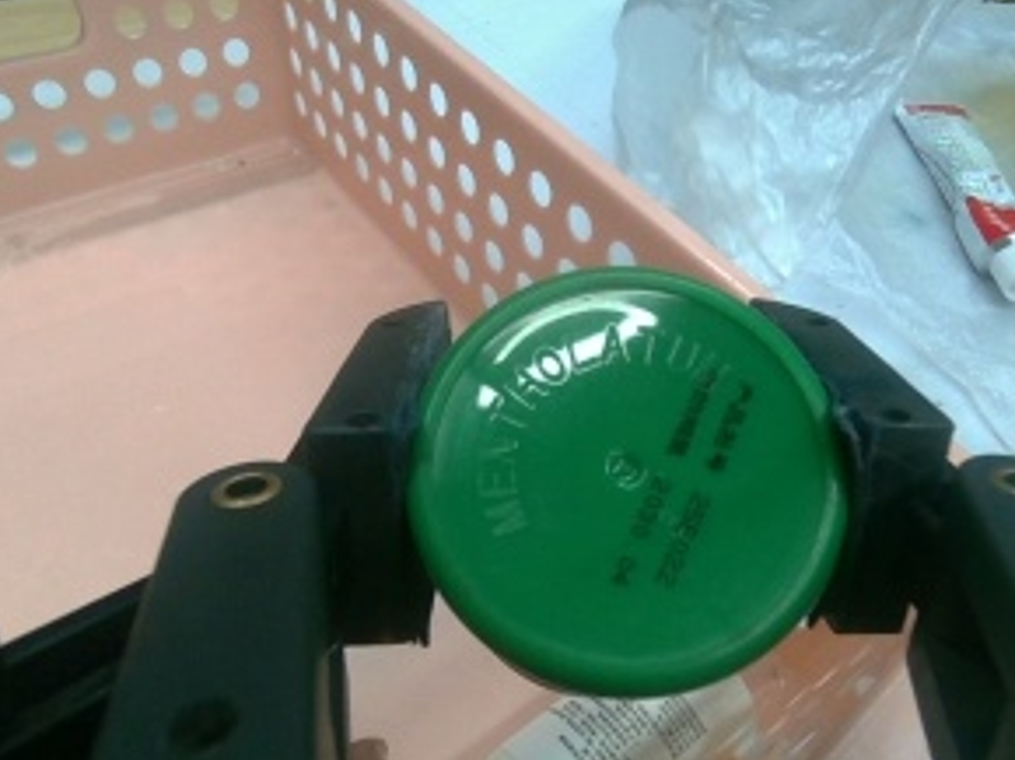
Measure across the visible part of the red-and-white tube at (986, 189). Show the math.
Real span ≈ 2.3 cm
Opposite edges: (954, 206), (1004, 180)
Span in the image = √((1004 - 954)² + (206 - 180)²) = 56 px
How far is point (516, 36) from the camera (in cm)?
35.8
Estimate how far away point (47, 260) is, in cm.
24.3
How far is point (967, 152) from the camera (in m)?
0.32
